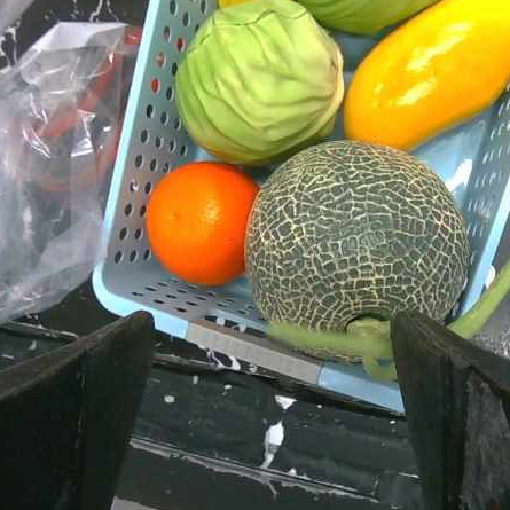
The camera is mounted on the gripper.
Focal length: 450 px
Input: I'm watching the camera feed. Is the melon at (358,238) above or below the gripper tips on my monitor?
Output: Above.
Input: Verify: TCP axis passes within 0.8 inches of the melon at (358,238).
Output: No.
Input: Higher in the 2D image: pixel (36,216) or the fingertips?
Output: Pixel (36,216).
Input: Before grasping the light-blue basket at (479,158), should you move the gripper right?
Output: Yes.
